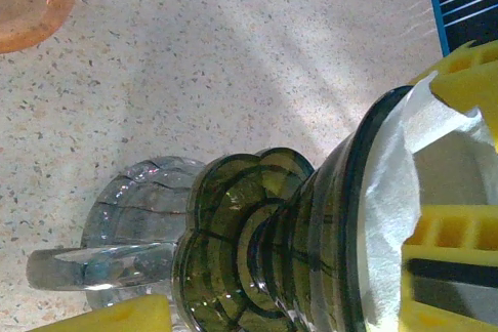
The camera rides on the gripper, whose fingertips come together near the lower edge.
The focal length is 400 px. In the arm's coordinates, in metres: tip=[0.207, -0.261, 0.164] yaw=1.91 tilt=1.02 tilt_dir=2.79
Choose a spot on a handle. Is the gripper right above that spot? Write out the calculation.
Handle: pixel (109, 266)
Where the gripper would land: (53, 290)
Gap right in the image ~ -0.004 m
Gap up in the image ~ 0.011 m
Image right, in the arm's axes = (cos(yaw), sin(yaw)) = (cos(1.91), sin(1.91)) = (-0.333, 0.943)
Image up, in the arm's axes = (-sin(yaw), cos(yaw)) = (-0.943, -0.333)
Move = gap right * image right + gap up * image up = -0.004 * (-0.333, 0.943) + 0.011 * (-0.943, -0.333) = (-0.009, -0.007) m
Target = tip + move = (0.207, -0.261) + (-0.009, -0.007) = (0.198, -0.268) m
Length of the move = sqrt((-0.009)**2 + (-0.007)**2) = 0.011 m
Lined up (within 0.02 m)? 0.011 < 0.02, so yes
